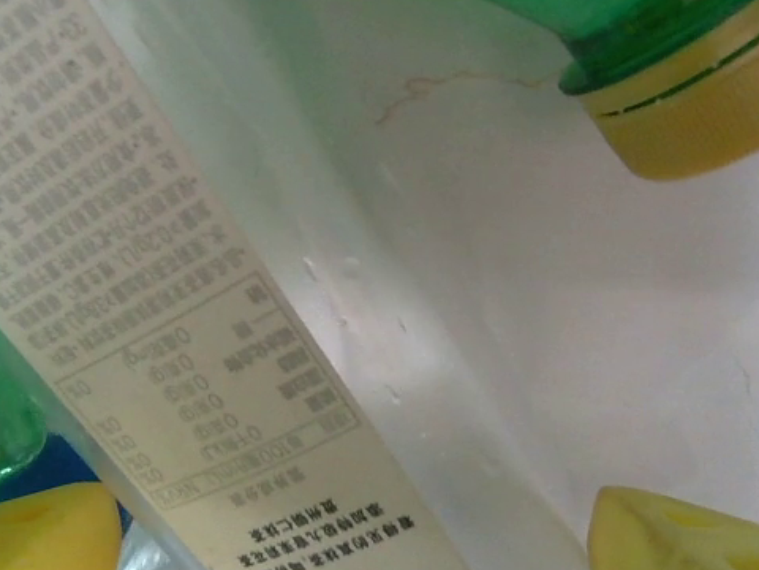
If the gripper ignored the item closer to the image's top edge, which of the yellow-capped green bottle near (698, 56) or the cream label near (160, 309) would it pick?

the cream label

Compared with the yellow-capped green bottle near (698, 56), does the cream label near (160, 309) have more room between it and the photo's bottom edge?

no

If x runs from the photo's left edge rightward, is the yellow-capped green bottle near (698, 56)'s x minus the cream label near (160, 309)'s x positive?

yes

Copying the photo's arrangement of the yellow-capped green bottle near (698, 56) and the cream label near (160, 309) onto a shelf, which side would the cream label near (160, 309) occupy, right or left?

left

